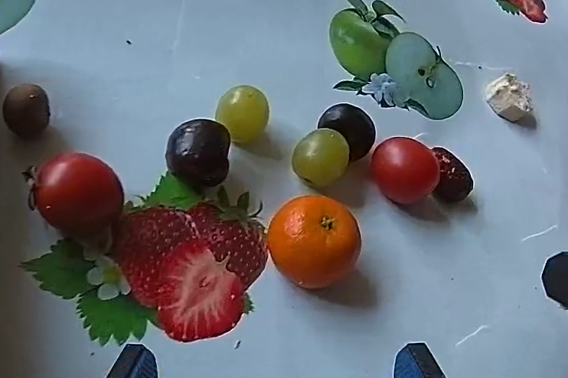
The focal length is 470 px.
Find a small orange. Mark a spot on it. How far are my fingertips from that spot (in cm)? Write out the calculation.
Where the fingertips would meet: pixel (273, 352), depth ~ 13.1 cm
Small orange: pixel (312, 230), depth ~ 16.8 cm
Forward = object depth - fingertip depth = 16.8 - 13.1 = 3.7 cm
Right of the fingertips ~ 1.4 cm
Down from the fingertips ~ -3.4 cm
Straight-line distance = sqrt(forward**2 + right**2 + down**2) = sqrt(3.7**2 + 1.4**2 + (-3.4)**2) = 5.2 cm
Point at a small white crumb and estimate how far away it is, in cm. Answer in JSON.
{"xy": [508, 96], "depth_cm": 26.0}
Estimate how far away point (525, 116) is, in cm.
27.6
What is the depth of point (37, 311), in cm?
15.3
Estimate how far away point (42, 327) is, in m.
0.151
